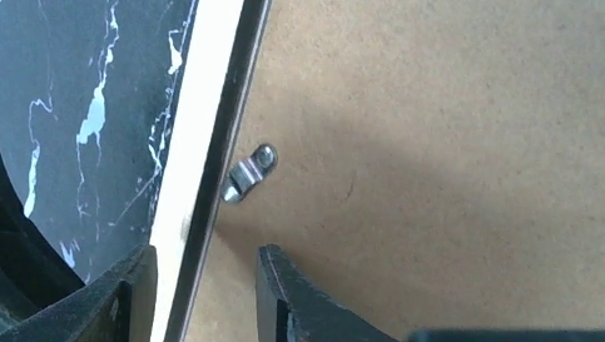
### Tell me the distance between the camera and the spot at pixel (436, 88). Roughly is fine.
12 centimetres

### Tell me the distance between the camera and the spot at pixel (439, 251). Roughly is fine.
13 centimetres

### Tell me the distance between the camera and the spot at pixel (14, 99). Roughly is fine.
24 centimetres

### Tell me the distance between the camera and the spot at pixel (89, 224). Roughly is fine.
22 centimetres

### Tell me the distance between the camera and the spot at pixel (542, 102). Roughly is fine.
11 centimetres

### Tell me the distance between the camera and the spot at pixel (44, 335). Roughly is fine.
8 centimetres

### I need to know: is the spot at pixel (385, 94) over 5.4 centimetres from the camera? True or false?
true

